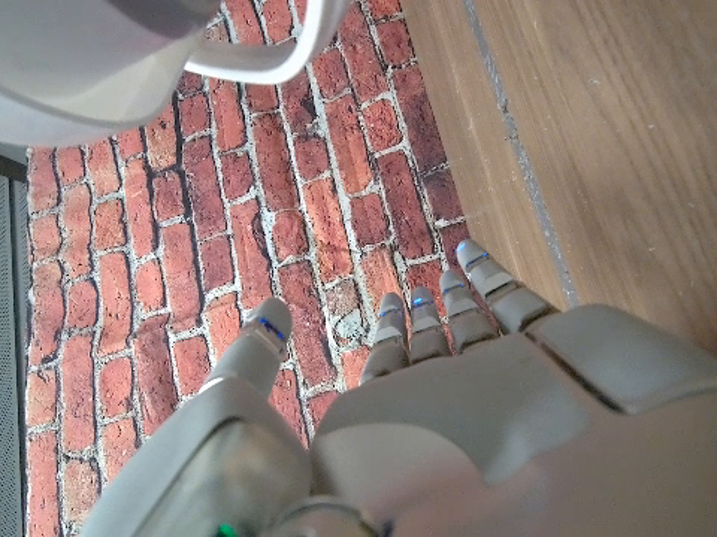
- What's the depth of the spot at [589, 42] in this frame? Use centimetres. Format: JSON
- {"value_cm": 16.5}
- Of the spot at [471, 121] and the spot at [589, 249], which one is farther from the camera? Format: JSON
- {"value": "spot at [471, 121]"}
- The spot at [678, 42] is how far from the camera? Use centimetres. Format: JSON
- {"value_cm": 11.9}
- I need to know if the spot at [421, 29] is closer than 27 cm to the camera. Format: JSON
- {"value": false}
- How far away from the viewer does the spot at [421, 218] sit? Use centimetres. Format: JSON
- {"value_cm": 55.5}
- Please tell me the depth of the spot at [269, 154] as seen from the camera. Use centimetres. Format: JSON
- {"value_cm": 63.5}
- The spot at [421, 218] from the spot at [471, 121], distance? Use centimetres. Format: JSON
- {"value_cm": 19.4}
